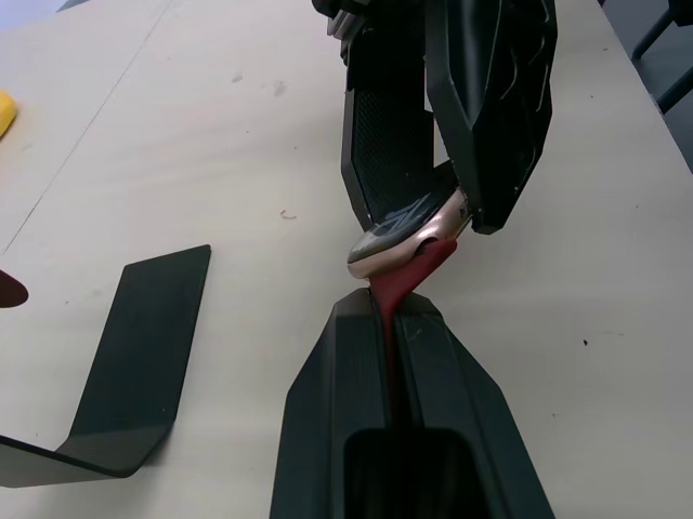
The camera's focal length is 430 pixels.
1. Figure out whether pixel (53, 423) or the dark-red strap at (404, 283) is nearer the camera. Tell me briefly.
The dark-red strap at (404, 283) is closest.
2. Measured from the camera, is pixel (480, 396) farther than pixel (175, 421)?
no
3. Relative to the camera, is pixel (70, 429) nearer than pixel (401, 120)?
no
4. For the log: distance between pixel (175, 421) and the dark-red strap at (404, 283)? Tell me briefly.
It comes to 16.5 cm.
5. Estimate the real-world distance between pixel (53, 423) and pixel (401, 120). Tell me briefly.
~22.7 cm
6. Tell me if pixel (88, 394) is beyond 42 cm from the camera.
no
